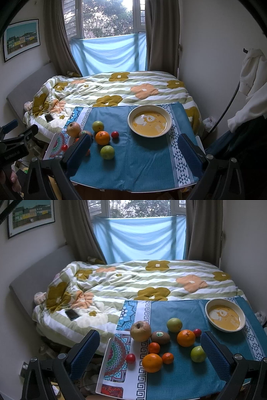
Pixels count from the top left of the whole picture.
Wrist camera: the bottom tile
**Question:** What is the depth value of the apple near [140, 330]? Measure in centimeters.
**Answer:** Estimated at 36.0 cm.

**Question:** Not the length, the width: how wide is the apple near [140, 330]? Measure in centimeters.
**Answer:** Best guess: 6.9 cm.

